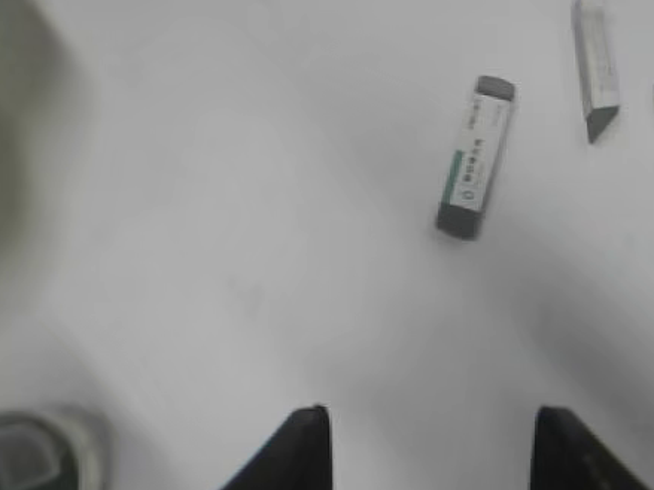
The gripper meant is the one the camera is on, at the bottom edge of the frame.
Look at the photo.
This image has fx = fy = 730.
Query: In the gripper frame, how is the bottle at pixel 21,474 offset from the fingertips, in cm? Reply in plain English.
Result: Move 11.9 cm to the left, 6.0 cm down and 8.2 cm forward.
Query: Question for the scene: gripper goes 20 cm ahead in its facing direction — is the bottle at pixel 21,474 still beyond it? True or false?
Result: False.
